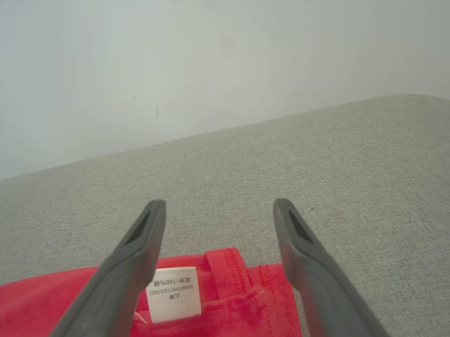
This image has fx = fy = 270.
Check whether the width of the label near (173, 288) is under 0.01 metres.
no
